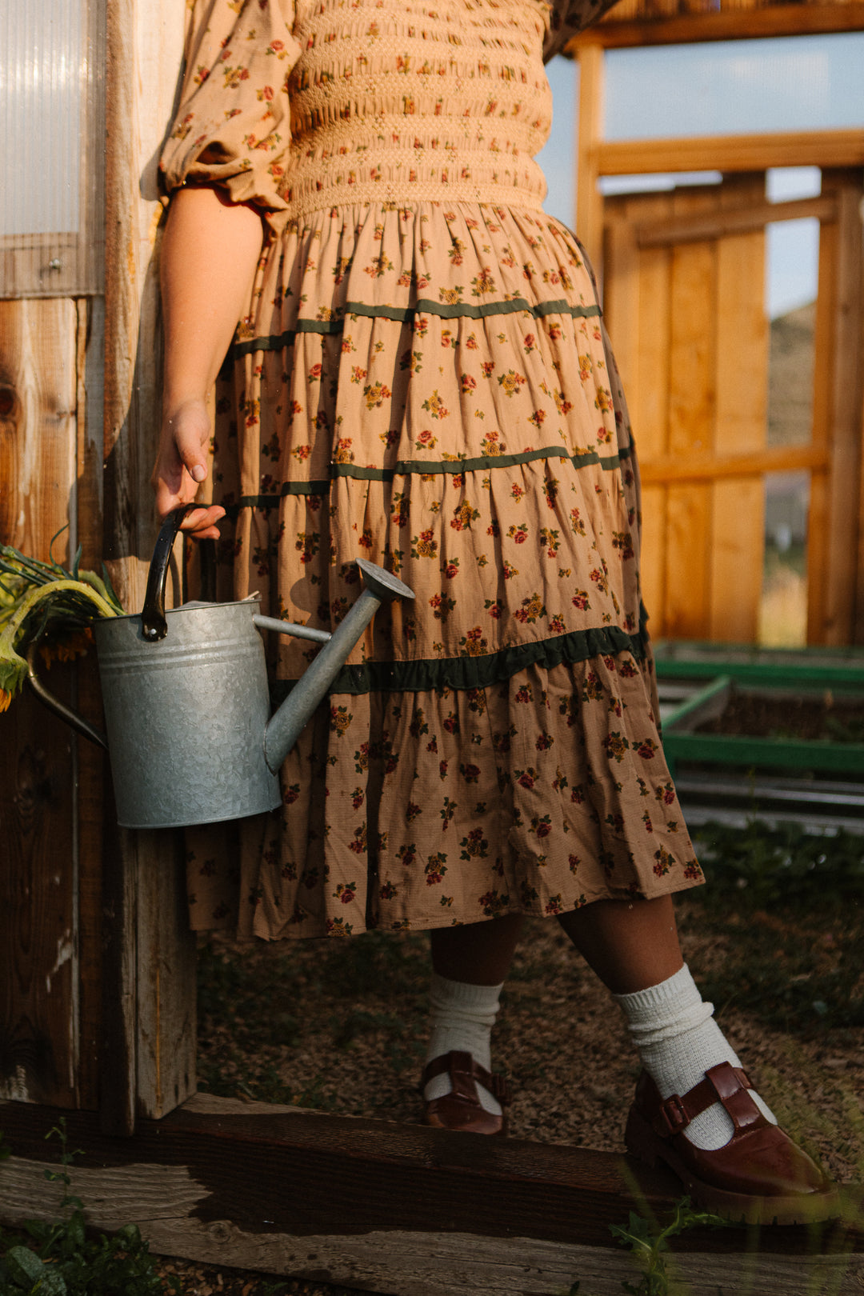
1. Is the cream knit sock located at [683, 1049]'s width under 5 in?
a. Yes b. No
a
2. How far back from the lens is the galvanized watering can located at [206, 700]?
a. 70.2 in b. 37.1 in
a
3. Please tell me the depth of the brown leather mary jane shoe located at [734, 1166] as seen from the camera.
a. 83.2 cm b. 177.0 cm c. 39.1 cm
b
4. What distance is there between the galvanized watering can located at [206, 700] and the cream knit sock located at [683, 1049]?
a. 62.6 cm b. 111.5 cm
a
